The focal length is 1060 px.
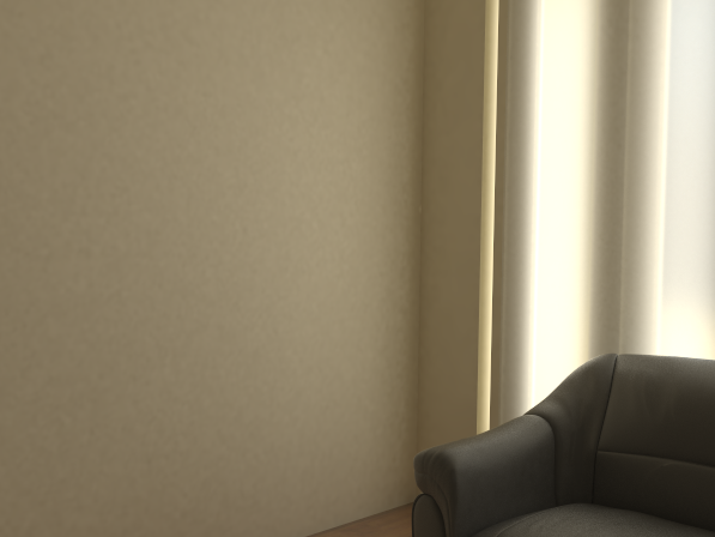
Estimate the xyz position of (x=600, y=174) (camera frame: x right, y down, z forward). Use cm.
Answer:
(93, -36, 402)

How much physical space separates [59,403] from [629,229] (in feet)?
6.97

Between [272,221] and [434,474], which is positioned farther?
[272,221]

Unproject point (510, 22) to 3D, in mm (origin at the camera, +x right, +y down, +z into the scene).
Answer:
(625, -1003, 4274)

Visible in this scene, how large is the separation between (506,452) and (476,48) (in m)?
1.81

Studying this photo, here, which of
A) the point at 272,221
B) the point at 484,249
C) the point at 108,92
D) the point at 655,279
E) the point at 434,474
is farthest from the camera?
the point at 484,249

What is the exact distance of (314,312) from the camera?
171 inches

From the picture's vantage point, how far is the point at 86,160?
358 centimetres

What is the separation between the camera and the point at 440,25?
4.58 metres

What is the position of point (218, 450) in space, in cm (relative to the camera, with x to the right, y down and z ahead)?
(-52, 69, 407)

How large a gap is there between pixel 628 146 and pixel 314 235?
1288mm

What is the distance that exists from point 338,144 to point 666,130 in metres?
1.32

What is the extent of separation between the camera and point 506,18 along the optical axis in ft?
14.2

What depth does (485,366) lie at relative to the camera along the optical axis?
4.59 m

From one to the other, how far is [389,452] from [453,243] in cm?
97

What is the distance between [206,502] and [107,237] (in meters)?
1.10

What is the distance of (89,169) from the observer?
3591mm

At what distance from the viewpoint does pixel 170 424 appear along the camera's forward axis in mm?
3914

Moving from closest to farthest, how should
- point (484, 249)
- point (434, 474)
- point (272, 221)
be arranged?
1. point (434, 474)
2. point (272, 221)
3. point (484, 249)

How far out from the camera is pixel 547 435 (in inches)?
143

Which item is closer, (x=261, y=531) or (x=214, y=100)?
(x=214, y=100)

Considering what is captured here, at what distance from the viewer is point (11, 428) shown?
137 inches

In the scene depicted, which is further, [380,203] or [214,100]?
[380,203]
